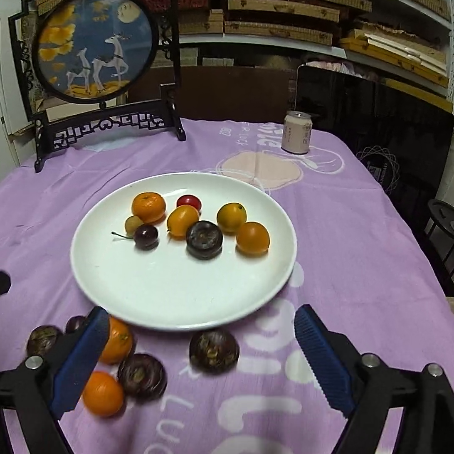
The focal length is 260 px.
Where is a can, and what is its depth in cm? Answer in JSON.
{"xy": [297, 132], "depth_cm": 49.7}
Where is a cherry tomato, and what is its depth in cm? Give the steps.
Location: (189, 201)
Edge pixels: (177, 199), (201, 206)
Size in the image = √((201 − 177)² + (206 − 199)²) = 25 px
Actual size ≈ 3.2 cm
Distance from the camera = focal length × actual size ÷ size in the image = 260 × 3.2 ÷ 25 = 33.3 cm
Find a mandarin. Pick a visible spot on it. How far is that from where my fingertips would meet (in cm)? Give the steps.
Where the fingertips would meet: at (206, 309), depth ≈ 12.9 cm
Mandarin: at (147, 207), depth ≈ 31.4 cm
Forward = object depth − fingertip depth = 31.4 − 12.9 = 18.5 cm
Right of the fingertips ≈ -7.2 cm
Down from the fingertips ≈ -7.7 cm
Distance = √(forward² + right² + down²) = √(18.5² + (-7.2)² + (-7.7)²) = 21.3 cm
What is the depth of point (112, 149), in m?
0.57
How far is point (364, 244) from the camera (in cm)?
29.8
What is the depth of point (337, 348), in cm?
7.6
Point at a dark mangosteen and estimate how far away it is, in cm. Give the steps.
Location: (203, 238)
Edge pixels: (204, 220), (204, 260)
Size in the image = 260 − 220 = 40 px
Actual size ≈ 4.5 cm
Distance from the camera = focal length × actual size ÷ size in the image = 260 × 4.5 ÷ 40 = 29.2 cm
